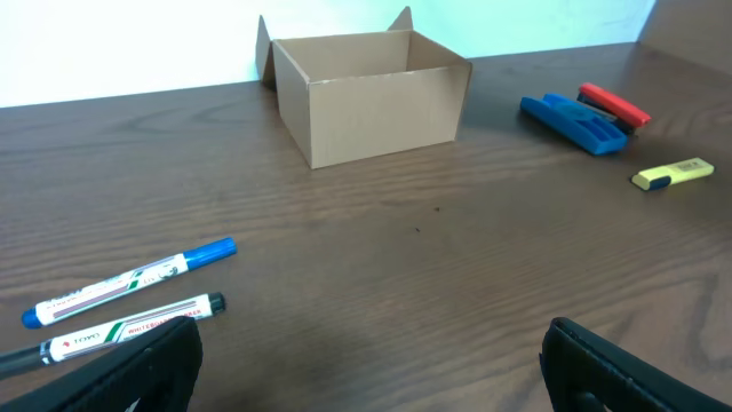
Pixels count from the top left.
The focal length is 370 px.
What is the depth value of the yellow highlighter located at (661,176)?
40.9 cm
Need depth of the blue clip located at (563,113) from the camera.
49.2 cm
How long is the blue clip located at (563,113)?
12.0 cm
